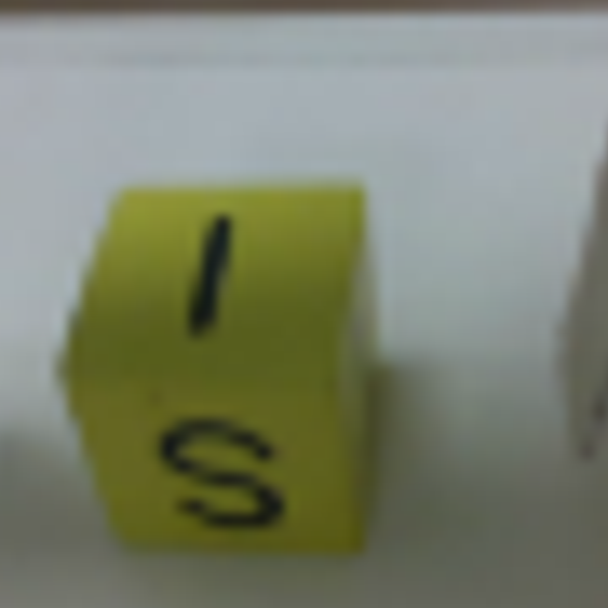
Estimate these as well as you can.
Which one is farther, camera-wise: point (263,371) or point (47,331)? -> point (47,331)
what depth is point (506,371) at
I need it in centimeters. -> 20.3 centimetres
What distance separates point (276,398) from the camera (centimeters)? -> 16.2 centimetres
